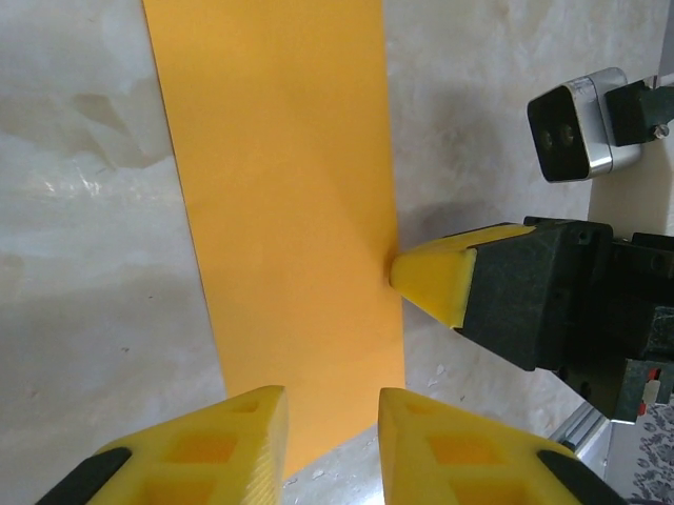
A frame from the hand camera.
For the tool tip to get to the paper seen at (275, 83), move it 2.1 centimeters to the left, 6.3 centimeters up and 9.1 centimeters forward.
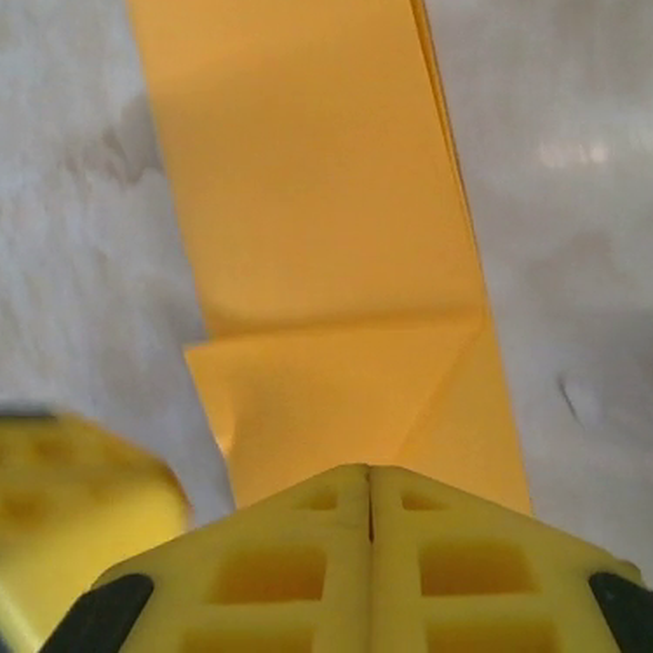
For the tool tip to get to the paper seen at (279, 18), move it 2.0 centimeters to the left, 5.0 centimeters up and 9.8 centimeters forward.
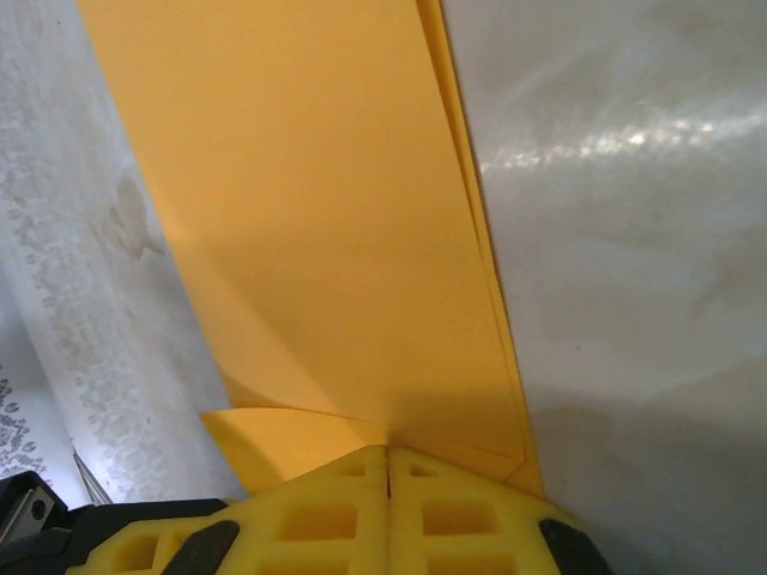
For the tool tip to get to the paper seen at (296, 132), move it 1.6 centimeters to the left, 6.2 centimeters up and 1.9 centimeters forward.
